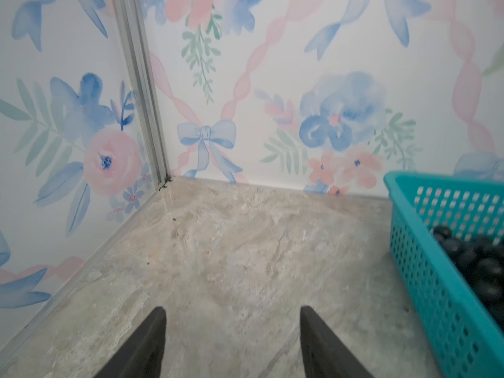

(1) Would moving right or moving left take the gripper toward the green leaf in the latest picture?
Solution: Left
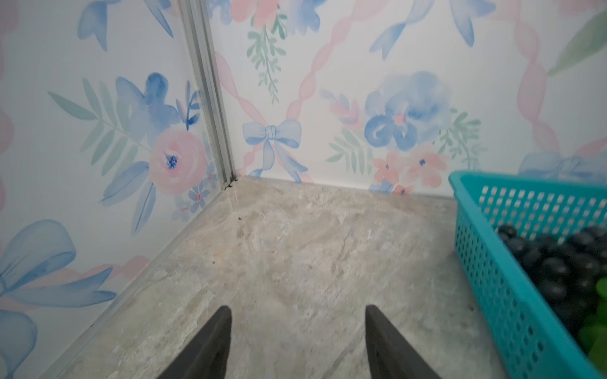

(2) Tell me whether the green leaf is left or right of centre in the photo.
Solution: Left
